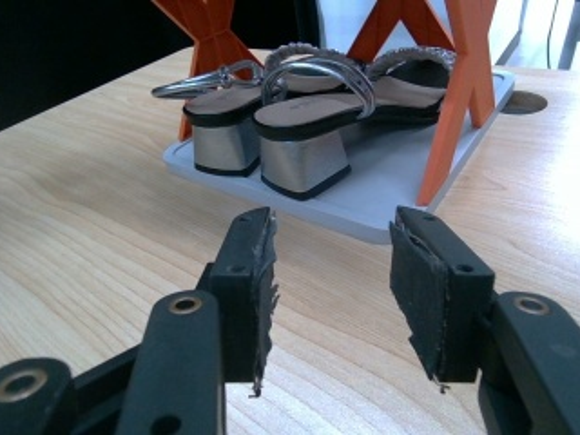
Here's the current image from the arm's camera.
- At what distance from the camera does the sandals at <298, 100> appear? Measure in centimeters. Return JSON.
- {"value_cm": 28}
- The point at <294, 301> is how far from the camera? Measure in centimeters. Return JSON.
- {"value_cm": 22}
- Estimate how far the point at <347, 278> lies from the sandals at <298, 100> in the physical scene. Measure in centimeters. Return JSON.
- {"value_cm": 13}
- How far from the camera would you say the point at <120, 127> is? Measure in centimeters. Return JSON.
- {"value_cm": 45}
- How far into the scene is the point at <432, 372>, counting from the camera? Measure in centimeters. Return JSON.
- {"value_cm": 8}
- Report the point-to-point distance between the point at <120, 127> and the point at <294, 301>. Measure in centimeters. Return JSON.
- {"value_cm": 34}
- Would you say the point at <347, 278> or the point at <40, 124> is farther from the camera? Return JSON.
- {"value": "point at <40, 124>"}
- Distance of the point at <267, 84> from the lens? Measure in centimeters. Return JSON.
- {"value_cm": 28}
